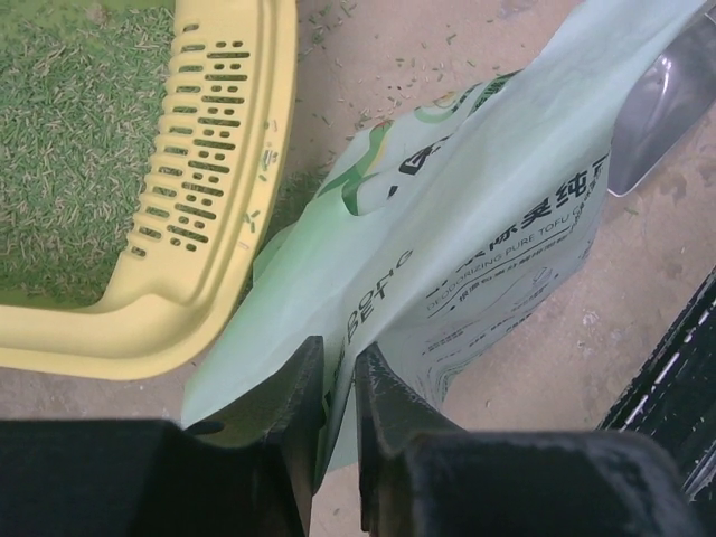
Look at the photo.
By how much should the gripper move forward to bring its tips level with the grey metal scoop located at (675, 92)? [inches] around 9.3 inches
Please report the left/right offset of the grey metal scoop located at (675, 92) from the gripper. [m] right by 0.245 metres
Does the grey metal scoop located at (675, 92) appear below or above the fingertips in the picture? above
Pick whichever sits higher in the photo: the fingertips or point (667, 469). the fingertips
